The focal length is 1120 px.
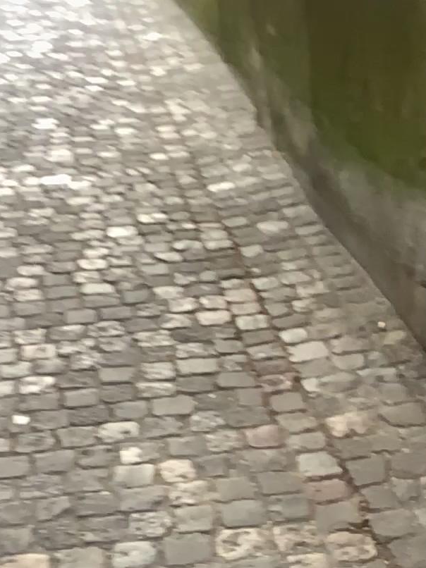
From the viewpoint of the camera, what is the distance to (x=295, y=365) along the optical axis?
2969mm

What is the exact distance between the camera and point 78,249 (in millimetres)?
3890

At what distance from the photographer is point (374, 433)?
260 cm

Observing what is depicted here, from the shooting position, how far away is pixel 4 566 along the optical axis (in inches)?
87.2

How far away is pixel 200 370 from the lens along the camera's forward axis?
9.80 ft

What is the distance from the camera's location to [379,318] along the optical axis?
3.19m

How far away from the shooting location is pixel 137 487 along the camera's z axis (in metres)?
2.47

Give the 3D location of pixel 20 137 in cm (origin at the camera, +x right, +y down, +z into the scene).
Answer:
(-85, -64, 520)

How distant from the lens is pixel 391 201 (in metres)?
3.08

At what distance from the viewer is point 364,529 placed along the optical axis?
88.5 inches
